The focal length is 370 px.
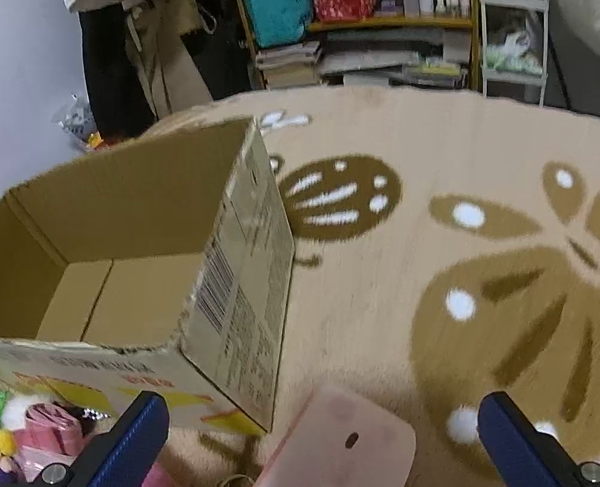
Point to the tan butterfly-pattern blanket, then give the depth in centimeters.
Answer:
[533, 298], 20.1 centimeters

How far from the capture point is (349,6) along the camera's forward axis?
0.89 m

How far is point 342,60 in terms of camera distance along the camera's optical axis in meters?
1.04

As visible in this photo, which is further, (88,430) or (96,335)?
(96,335)

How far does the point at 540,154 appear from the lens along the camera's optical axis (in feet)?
1.02

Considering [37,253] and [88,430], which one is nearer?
[88,430]

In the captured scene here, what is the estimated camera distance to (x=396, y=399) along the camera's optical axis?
18.0 centimetres

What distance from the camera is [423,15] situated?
35.72 inches

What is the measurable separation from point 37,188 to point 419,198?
0.32m

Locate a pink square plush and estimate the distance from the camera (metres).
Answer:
[336, 477], 0.115 metres

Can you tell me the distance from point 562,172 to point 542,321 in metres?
0.18

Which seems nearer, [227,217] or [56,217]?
[227,217]

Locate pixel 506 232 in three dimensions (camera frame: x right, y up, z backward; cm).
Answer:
(15.3, 1.2, -24.4)

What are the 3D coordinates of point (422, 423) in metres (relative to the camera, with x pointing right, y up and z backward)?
(0.064, -0.093, -0.167)

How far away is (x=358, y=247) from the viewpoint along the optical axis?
26.2 cm

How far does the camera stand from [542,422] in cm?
14.7

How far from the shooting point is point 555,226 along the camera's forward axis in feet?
0.78

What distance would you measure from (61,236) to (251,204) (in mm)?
226

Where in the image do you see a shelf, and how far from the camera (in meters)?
[424,22], 0.869 meters
